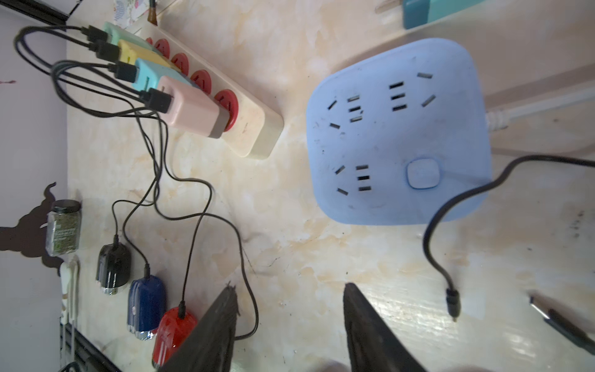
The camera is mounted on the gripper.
Someone faces the lens and wants the beige power strip at (x=253, y=135). Starting from the blue socket block at (x=151, y=71), which way should they reach, their right or left?
A: right B: left
B
Would shoving the blue socket block at (x=151, y=71) rightward bring it closer to the middle of the picture?
A: yes B: no
A
